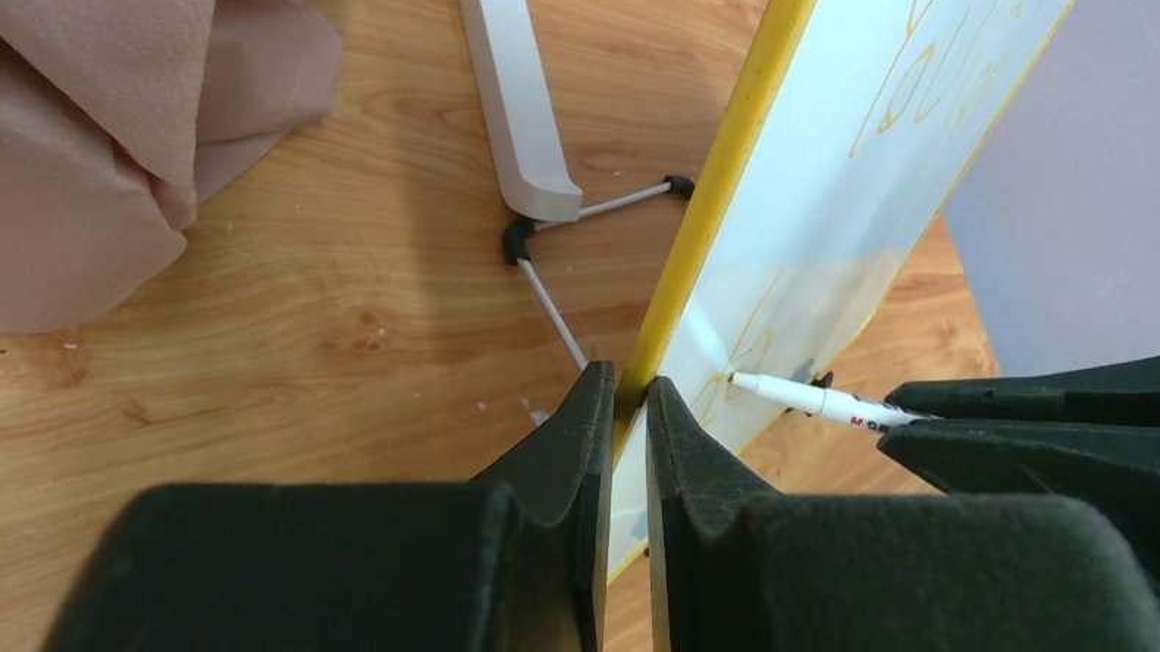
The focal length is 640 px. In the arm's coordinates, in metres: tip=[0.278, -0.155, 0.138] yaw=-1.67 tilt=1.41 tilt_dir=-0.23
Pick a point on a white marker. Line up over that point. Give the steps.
White marker: pixel (845, 408)
Spot straight below the gripper: (411, 474)
Error right in the image ≈ 0.082 m
Error up in the image ≈ 0.012 m
Image right, in the arm's axes = (cos(yaw), sin(yaw)) = (cos(-1.67), sin(-1.67)) = (-0.099, -0.995)
Image up, in the arm's axes = (-sin(yaw), cos(yaw)) = (0.995, -0.099)
Move = error right × image right + error up × image up = 0.082 × (-0.099, -0.995) + 0.012 × (0.995, -0.099) = (0.004, -0.083) m
Goal = tip + move = (0.278, -0.155) + (0.004, -0.083) = (0.282, -0.238) m
Distance to move = √(0.004² + (-0.083)²) = 0.083 m
Already lined up (within 0.02 m)? 0.083 ≥ 0.02, so no
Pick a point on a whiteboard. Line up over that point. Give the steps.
Whiteboard: pixel (905, 31)
Spot straight below the gripper: (411, 474)
Error right in the image ≈ 0.020 m
Error up in the image ≈ 0.071 m
Image right, in the arm's axes = (cos(yaw), sin(yaw)) = (cos(-1.67), sin(-1.67)) = (-0.099, -0.995)
Image up, in the arm's axes = (-sin(yaw), cos(yaw)) = (0.995, -0.099)
Move = error right × image right + error up × image up = 0.020 × (-0.099, -0.995) + 0.071 × (0.995, -0.099) = (0.069, -0.027) m
Goal = tip + move = (0.278, -0.155) + (0.069, -0.027) = (0.347, -0.182) m
Distance to move = √(0.069² + (-0.027)²) = 0.074 m
Already lined up (within 0.02 m)? 0.074 ≥ 0.02, so no
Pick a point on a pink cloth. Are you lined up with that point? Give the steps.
Pink cloth: pixel (171, 53)
Spot straight below the gripper: (411, 474)
Error right in the image ≈ -0.104 m
Error up in the image ≈ 0.038 m
Image right, in the arm's axes = (cos(yaw), sin(yaw)) = (cos(-1.67), sin(-1.67)) = (-0.099, -0.995)
Image up, in the arm's axes = (-sin(yaw), cos(yaw)) = (0.995, -0.099)
Move = error right × image right + error up × image up = -0.104 × (-0.099, -0.995) + 0.038 × (0.995, -0.099) = (0.048, 0.100) m
Goal = tip + move = (0.278, -0.155) + (0.048, 0.100) = (0.326, -0.055) m
Distance to move = √(0.048² + 0.100²) = 0.111 m
Lined up (within 0.02 m)? 0.111 ≥ 0.02, so no
